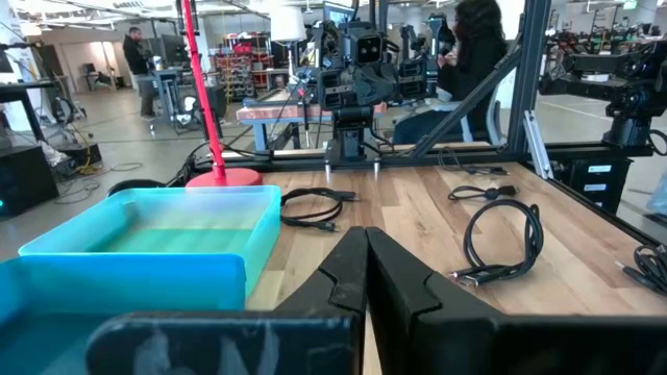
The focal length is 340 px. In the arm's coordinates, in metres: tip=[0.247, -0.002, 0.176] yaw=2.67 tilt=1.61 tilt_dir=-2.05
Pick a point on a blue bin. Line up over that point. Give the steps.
Blue bin: at (66, 292)
Spot straight below the gripper: below the image
Gap right in the image ≈ -0.303 m
Gap up in the image ≈ 0.204 m
Image right, in the arm's axes = (cos(yaw), sin(yaw)) = (cos(2.67), sin(2.67)) = (-0.891, 0.454)
Image up, in the arm's axes = (-sin(yaw), cos(yaw)) = (-0.454, -0.891)
Move = gap right * image right + gap up * image up = -0.303 * (-0.891, 0.454) + 0.204 * (-0.454, -0.891) = (0.177, -0.319) m
Target = tip + move = (0.247, -0.002) + (0.177, -0.319) = (0.424, -0.321) m
Distance to move = sqrt(0.177^2 + (-0.319)^2) = 0.365 m
Already lined up (within 0.02 m)? 0.365 >= 0.02, so no
